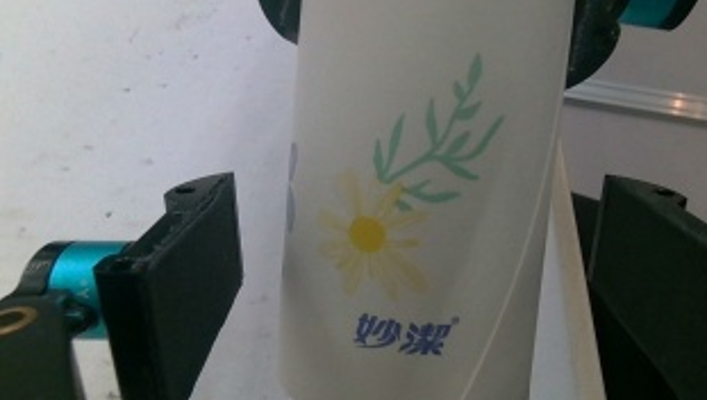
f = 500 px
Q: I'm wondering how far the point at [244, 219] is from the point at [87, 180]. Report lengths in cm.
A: About 7.8 cm.
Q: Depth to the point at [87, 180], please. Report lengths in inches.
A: About 9.2 in.
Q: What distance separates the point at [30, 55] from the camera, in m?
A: About 0.288 m.
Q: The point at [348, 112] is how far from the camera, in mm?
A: About 76 mm.
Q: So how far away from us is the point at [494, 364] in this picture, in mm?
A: About 93 mm.
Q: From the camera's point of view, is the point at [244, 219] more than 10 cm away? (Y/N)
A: Y.
